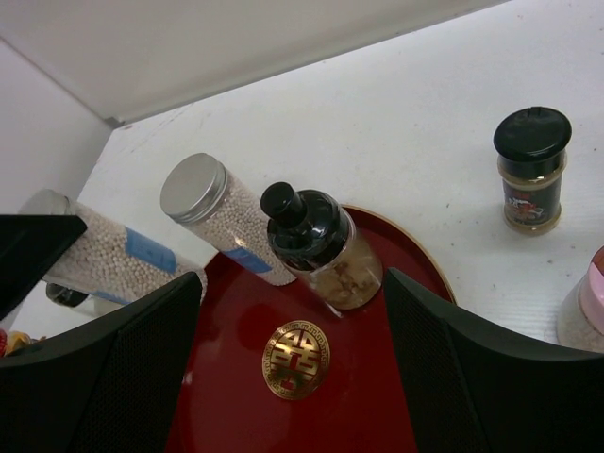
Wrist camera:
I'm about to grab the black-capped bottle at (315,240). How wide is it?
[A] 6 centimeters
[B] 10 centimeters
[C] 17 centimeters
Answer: [A]
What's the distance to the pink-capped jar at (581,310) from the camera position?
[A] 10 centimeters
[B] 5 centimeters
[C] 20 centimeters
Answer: [C]
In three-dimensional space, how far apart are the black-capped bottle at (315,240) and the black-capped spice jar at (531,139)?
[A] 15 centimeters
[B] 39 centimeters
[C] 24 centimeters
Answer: [A]
